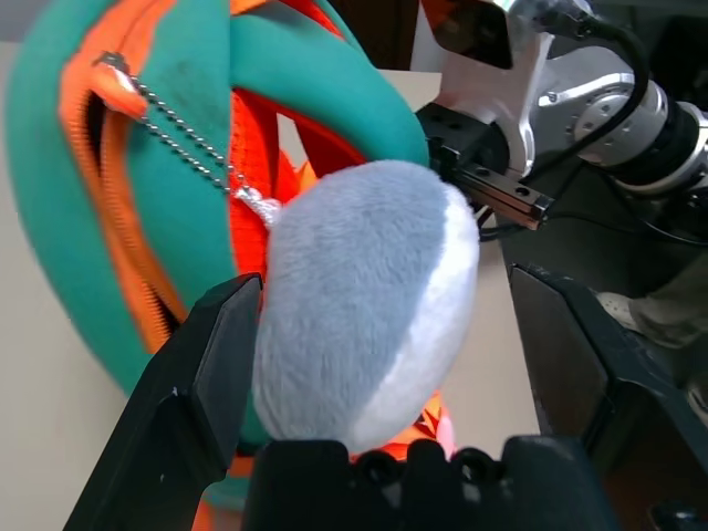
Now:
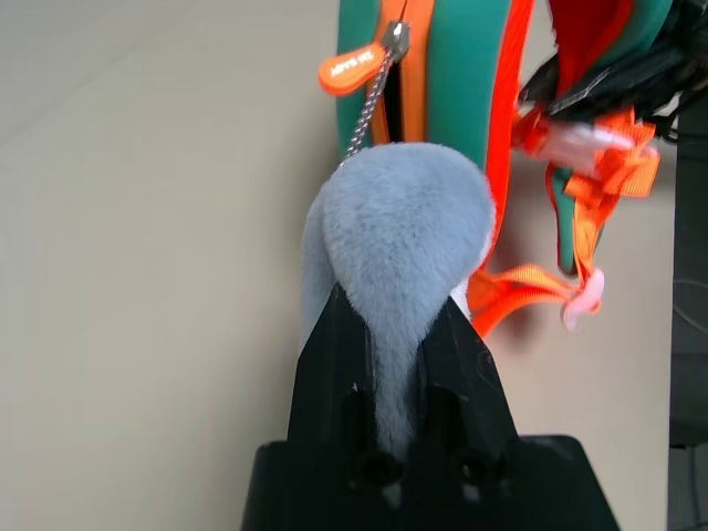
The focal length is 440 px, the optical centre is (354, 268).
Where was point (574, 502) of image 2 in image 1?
on the gripper
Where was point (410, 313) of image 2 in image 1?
moved
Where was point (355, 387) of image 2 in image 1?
on the gripper
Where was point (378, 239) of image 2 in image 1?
moved
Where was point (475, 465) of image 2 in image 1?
on the gripper
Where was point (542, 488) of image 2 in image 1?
on the gripper
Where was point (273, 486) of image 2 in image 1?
on the gripper
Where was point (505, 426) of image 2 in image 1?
on the gripper
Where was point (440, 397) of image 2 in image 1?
on the gripper
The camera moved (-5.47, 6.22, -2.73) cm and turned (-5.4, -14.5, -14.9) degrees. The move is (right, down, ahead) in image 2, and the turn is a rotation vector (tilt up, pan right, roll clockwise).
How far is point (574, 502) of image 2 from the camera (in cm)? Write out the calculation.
Same point in image 1: it moves with the camera, so can't triangulate
Depth ≈ 5.5 cm
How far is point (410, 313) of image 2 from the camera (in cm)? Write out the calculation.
Same point in image 1: it moved, so can't triangulate
Depth ≈ 9.5 cm
